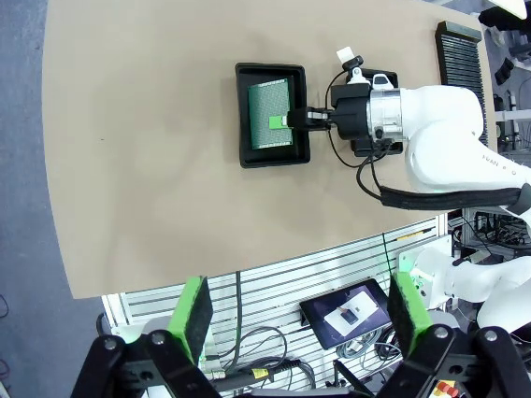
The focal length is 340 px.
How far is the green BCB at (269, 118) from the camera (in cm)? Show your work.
True size ≈ 12.5 cm
Opposite edges: (267, 82), (272, 147)
Apparent size = √((272 − 267)² + (147 − 82)²) = 65 px
Distance from the camera = focal length × true size ÷ apparent size = 340 × 12.5 ÷ 65 = 65.4 cm
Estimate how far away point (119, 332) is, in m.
0.64
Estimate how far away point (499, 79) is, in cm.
245.4
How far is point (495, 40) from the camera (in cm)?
239.0
